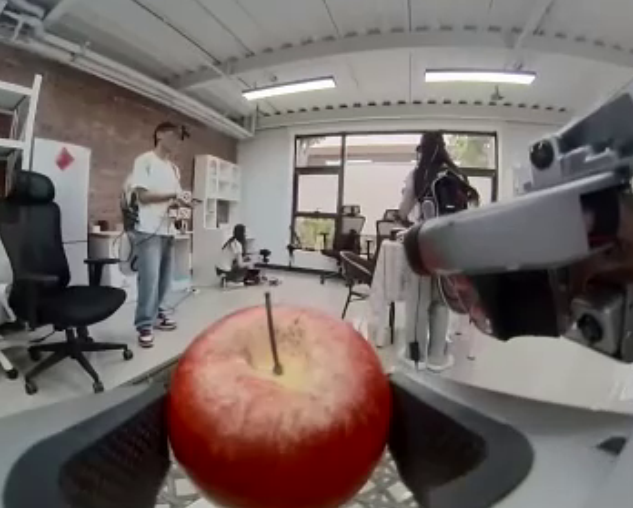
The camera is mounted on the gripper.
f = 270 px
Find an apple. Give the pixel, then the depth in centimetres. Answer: <279, 410>, 9.6 centimeters
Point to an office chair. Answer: <51, 301>
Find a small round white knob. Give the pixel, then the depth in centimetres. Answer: I'd need a view that shows the small round white knob, and this one doesn't.
